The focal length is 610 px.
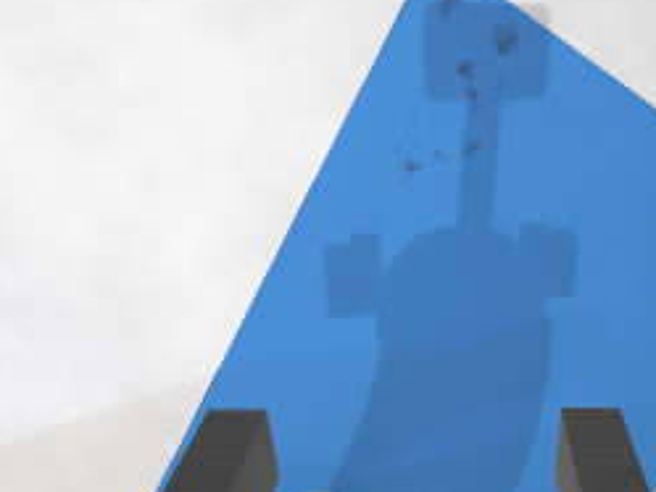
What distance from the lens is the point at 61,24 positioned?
292 millimetres

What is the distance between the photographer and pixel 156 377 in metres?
0.339

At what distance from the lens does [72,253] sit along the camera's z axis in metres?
0.319

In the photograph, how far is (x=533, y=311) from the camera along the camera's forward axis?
34.8 cm
